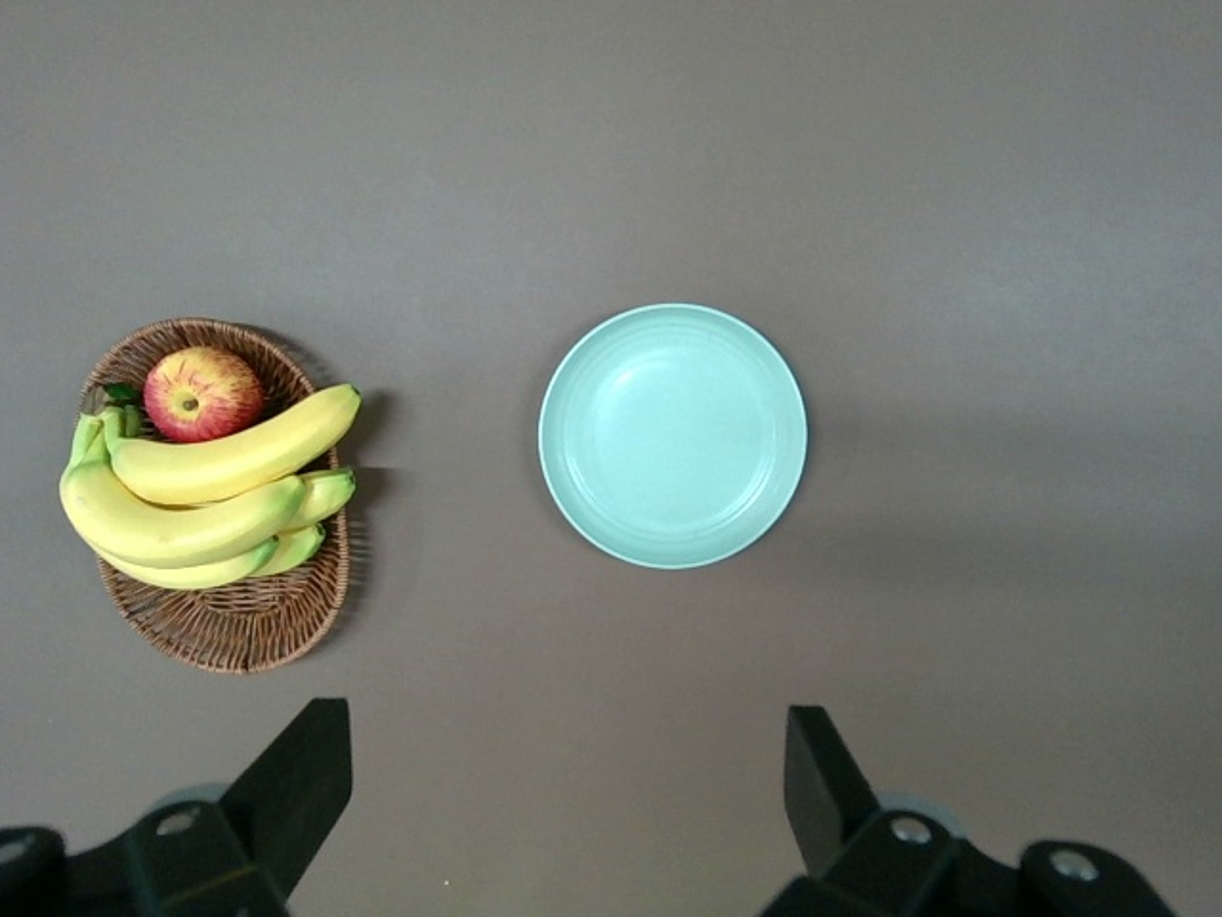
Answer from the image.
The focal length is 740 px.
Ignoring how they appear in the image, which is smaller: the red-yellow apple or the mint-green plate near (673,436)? red-yellow apple
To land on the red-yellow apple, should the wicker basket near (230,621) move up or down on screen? up
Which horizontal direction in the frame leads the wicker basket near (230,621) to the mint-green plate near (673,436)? right
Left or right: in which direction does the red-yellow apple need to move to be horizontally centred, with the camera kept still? right
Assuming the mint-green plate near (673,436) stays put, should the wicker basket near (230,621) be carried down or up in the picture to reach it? up
